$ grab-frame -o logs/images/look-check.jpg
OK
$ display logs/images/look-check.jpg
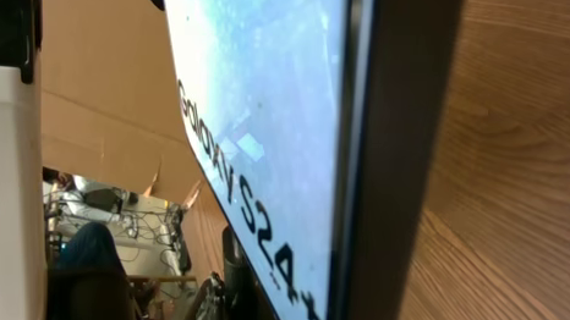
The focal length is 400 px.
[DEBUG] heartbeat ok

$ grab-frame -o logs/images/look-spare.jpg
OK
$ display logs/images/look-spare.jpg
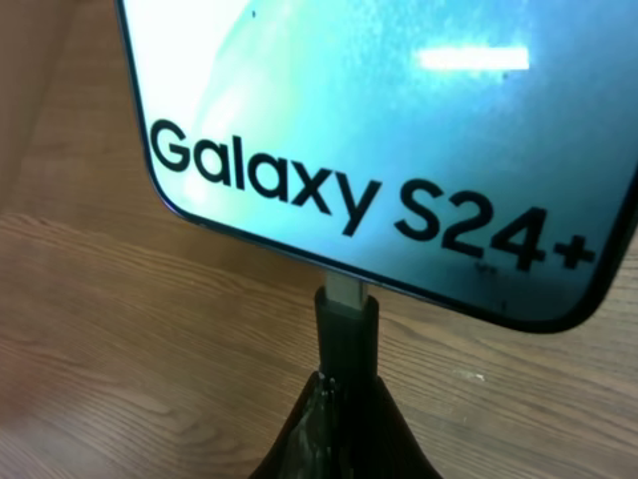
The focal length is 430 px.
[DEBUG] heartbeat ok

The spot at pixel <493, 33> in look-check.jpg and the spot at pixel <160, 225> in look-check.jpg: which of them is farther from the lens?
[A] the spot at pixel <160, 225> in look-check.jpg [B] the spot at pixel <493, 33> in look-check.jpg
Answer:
A
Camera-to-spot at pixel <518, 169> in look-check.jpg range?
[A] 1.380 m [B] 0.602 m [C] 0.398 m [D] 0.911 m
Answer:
C
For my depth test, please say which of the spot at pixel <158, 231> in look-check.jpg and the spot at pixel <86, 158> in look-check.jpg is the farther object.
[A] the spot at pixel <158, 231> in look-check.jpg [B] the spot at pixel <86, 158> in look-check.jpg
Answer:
A
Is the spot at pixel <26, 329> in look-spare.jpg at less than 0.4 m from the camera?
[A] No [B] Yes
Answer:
A
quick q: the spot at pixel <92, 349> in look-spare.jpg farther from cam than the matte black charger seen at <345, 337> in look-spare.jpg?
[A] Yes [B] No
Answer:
A
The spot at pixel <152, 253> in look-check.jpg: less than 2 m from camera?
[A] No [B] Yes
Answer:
A
